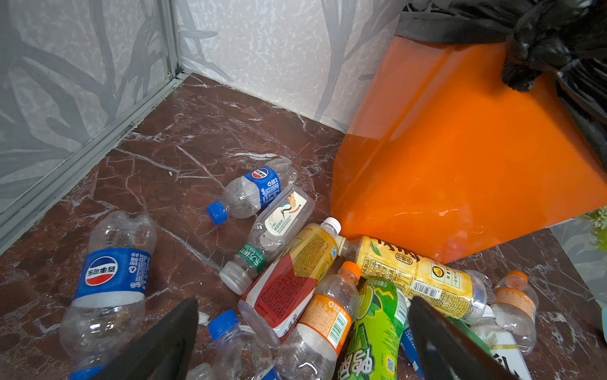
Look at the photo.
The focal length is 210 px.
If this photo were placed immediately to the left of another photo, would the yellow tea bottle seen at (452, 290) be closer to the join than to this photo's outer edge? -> yes
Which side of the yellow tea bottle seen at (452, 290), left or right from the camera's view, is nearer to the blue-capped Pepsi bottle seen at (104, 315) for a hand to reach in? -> left
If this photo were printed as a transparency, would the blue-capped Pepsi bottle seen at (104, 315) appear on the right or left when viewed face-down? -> right
